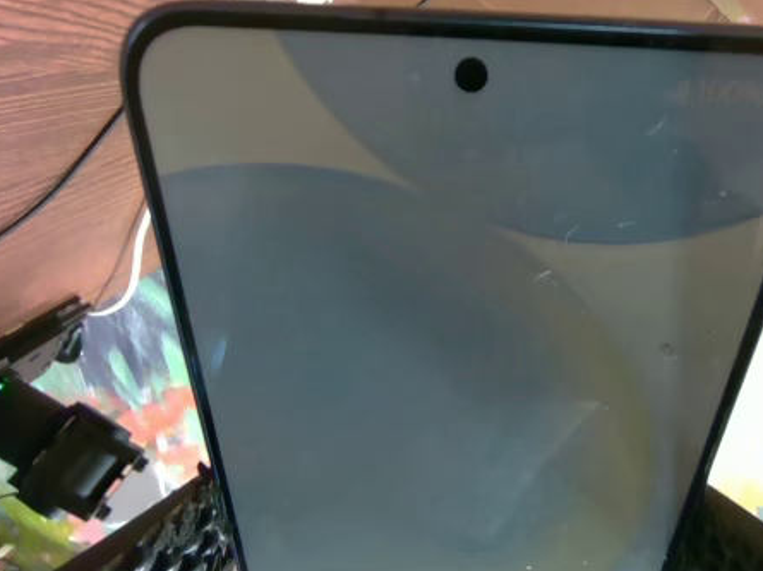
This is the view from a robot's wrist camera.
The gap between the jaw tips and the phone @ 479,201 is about 5.4 cm.
